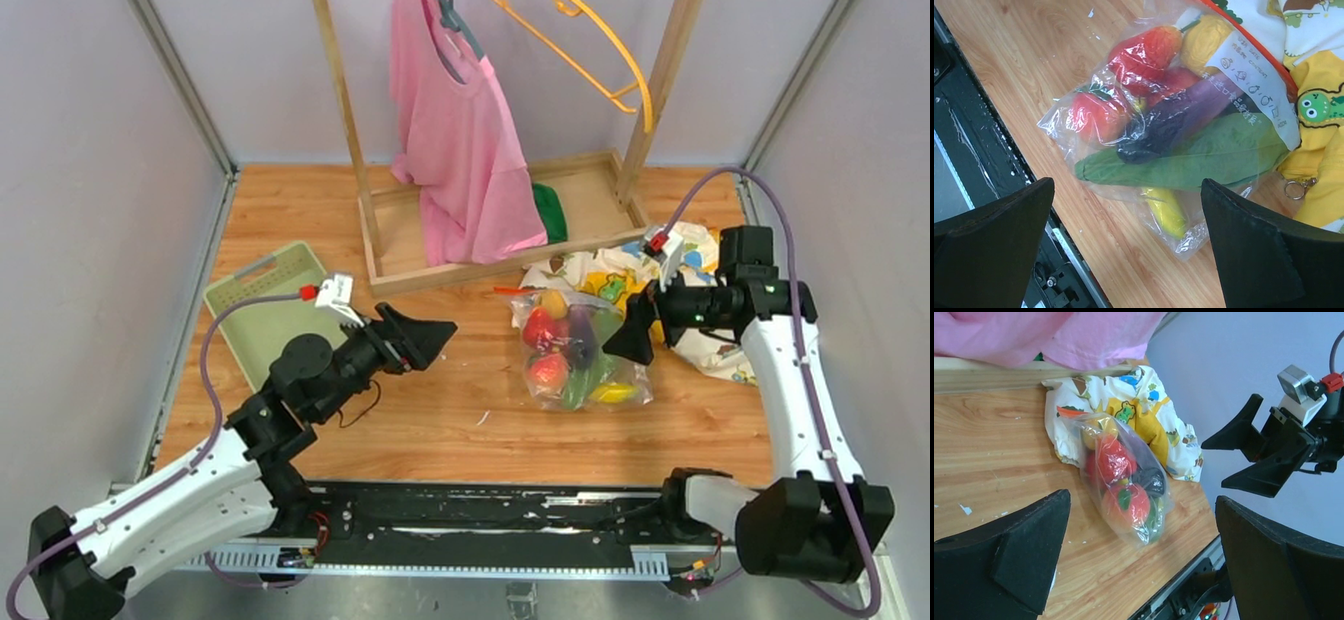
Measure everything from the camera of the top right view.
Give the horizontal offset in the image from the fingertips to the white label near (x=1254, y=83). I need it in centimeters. right: 11.7 cm
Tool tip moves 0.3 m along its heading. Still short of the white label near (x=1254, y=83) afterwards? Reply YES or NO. NO
